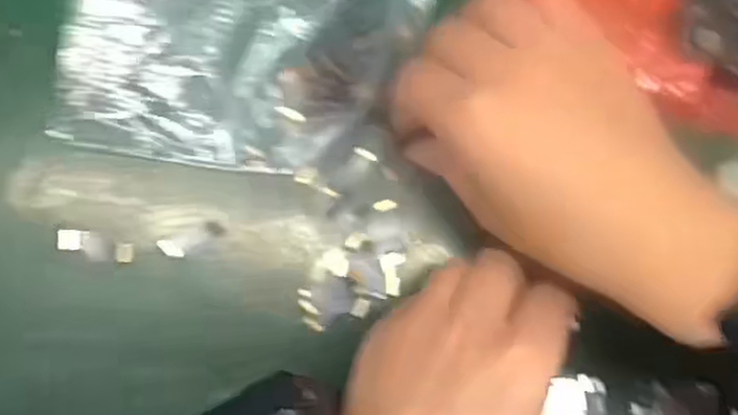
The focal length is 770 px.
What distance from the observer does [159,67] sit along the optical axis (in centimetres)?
33.5

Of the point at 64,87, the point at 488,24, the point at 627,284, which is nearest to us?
the point at 627,284

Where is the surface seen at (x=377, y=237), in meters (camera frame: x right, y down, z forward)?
(0.004, 0.013, 0.337)

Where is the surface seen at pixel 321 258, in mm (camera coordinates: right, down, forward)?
(-21, 22, 333)

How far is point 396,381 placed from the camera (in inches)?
10.69

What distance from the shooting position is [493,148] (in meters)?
0.269

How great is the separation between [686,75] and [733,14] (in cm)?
3.7

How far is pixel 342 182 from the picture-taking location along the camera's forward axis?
0.337 metres

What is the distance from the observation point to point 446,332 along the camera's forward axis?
0.915 ft

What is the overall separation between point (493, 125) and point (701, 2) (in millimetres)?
132

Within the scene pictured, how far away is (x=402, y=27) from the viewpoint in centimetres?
33.5

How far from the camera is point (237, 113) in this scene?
335 millimetres

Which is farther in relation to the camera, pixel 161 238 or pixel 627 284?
pixel 161 238

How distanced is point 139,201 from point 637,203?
20.0 centimetres

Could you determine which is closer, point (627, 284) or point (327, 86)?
point (627, 284)

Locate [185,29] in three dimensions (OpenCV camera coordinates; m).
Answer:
(-0.081, -0.078, 0.337)

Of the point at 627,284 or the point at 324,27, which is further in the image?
the point at 324,27

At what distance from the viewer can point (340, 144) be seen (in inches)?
13.20

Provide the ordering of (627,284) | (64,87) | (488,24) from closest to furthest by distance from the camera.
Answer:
(627,284) < (488,24) < (64,87)

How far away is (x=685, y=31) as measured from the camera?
33.0cm

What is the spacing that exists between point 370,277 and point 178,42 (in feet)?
0.435

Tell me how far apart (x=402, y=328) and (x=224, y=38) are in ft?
0.492

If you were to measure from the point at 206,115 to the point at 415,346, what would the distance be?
0.137 m
